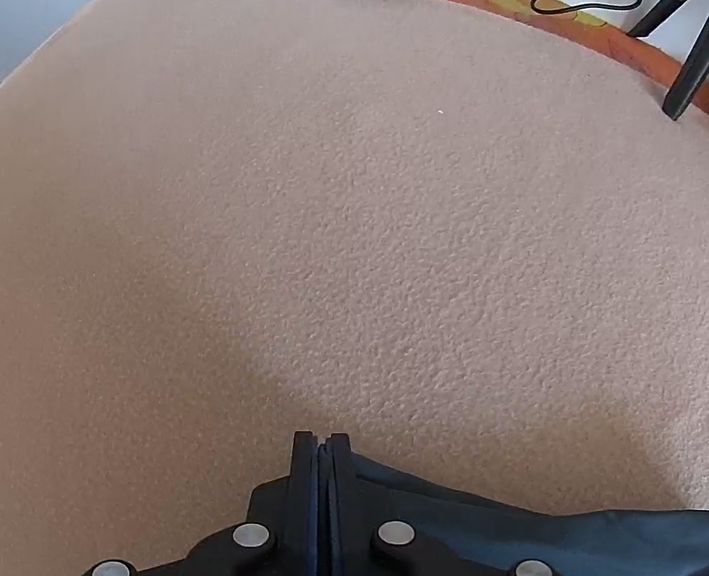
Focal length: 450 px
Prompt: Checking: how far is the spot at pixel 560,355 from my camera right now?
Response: 167 mm

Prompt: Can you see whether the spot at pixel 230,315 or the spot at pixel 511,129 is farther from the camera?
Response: the spot at pixel 511,129

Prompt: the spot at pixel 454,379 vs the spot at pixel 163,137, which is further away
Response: the spot at pixel 163,137

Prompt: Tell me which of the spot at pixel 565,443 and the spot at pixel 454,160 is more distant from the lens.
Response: the spot at pixel 454,160

